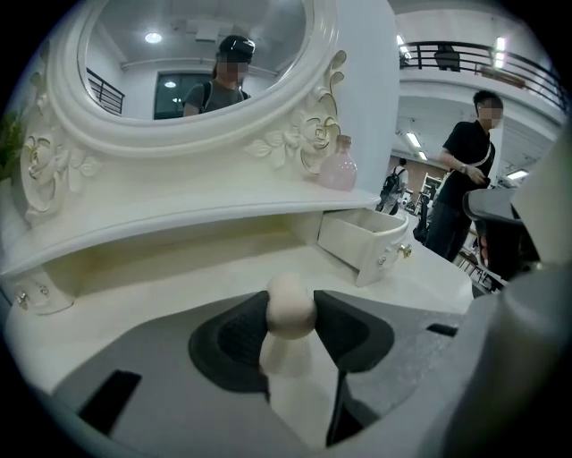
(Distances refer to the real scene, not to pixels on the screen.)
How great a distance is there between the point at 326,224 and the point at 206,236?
0.205 meters

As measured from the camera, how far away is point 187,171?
0.534ft

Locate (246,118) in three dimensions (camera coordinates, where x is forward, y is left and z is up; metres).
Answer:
(0.162, 0.061, 0.157)

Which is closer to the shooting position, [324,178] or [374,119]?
[324,178]

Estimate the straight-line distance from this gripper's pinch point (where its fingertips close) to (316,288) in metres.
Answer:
0.057

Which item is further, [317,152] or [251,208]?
[317,152]

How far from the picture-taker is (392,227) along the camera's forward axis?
0.750 ft

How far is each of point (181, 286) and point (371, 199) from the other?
0.322m

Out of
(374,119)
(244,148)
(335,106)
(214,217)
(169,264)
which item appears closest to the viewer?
(214,217)

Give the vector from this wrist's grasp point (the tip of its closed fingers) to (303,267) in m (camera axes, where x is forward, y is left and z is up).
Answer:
(0.074, -0.014, -0.006)

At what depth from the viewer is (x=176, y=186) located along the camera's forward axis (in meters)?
0.162

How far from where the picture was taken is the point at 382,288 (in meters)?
0.156

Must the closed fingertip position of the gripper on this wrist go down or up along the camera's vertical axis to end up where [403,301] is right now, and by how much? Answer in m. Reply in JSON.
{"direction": "down", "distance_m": 0.049}

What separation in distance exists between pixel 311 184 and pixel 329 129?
0.137 metres

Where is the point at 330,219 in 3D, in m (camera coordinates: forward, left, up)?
(0.205, -0.066, 0.010)

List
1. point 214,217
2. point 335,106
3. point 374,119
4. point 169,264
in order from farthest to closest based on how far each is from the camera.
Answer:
point 374,119
point 335,106
point 169,264
point 214,217

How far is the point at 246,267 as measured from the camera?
0.560ft

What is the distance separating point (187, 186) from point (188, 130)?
0.263 feet

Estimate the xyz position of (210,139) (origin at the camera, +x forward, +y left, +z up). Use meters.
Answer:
(0.154, 0.108, 0.121)

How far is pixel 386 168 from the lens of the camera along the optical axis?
558mm

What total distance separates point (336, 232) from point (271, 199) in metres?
0.113

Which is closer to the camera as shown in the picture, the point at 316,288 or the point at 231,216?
the point at 231,216

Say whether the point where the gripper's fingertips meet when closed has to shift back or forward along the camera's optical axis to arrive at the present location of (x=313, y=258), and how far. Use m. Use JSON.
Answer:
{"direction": "forward", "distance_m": 0.092}

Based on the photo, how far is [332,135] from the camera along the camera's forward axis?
0.856 feet

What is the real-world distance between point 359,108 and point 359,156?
157 millimetres

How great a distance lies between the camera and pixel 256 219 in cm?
25.8

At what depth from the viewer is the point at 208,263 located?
0.167 meters
